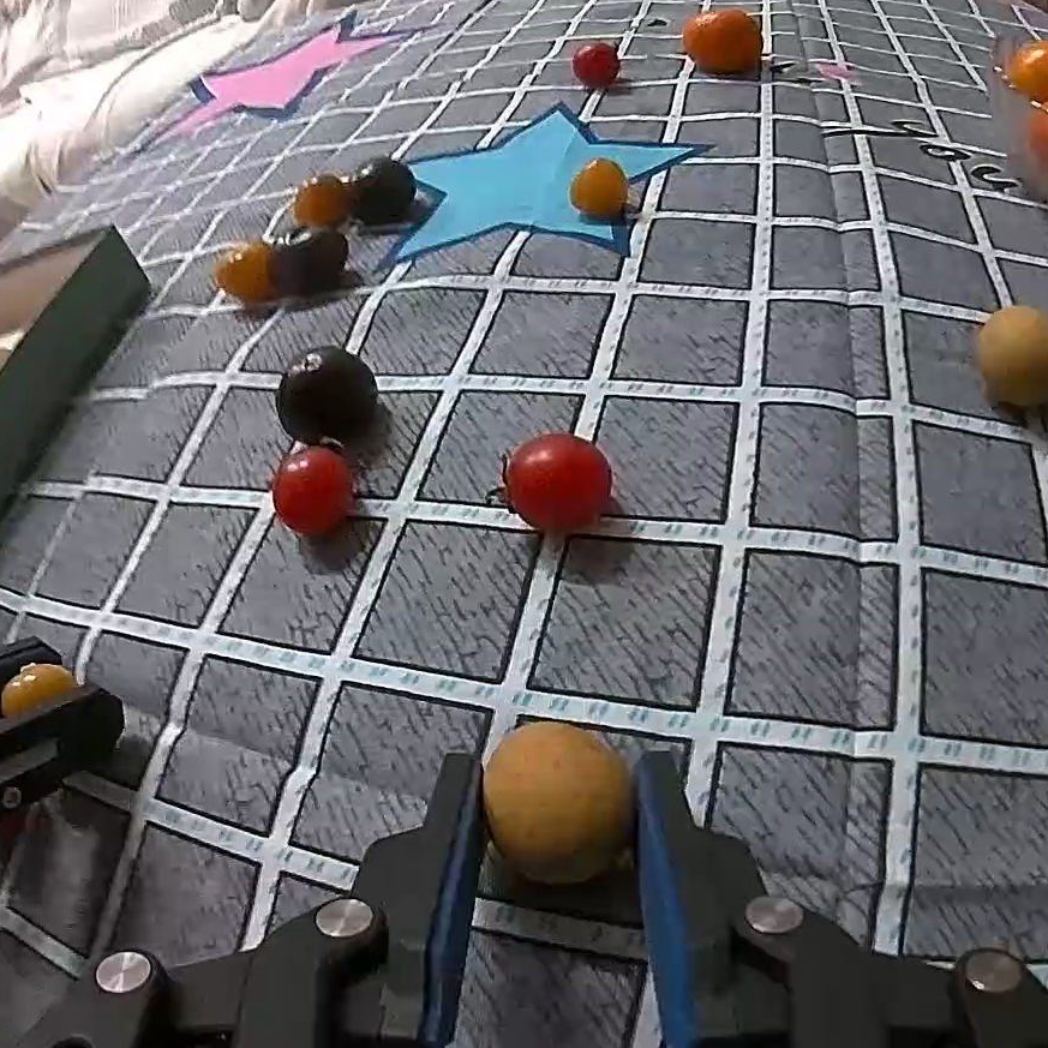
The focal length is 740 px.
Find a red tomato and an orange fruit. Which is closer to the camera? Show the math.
Red tomato: at (555, 480), depth ≈ 15.0 cm
Orange fruit: at (728, 41), depth ≈ 26.3 cm
Compare the depths: 15.0 < 26.3
Closer to the camera: red tomato
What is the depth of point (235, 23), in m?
0.876
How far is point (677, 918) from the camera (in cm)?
7.7
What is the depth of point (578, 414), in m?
0.179
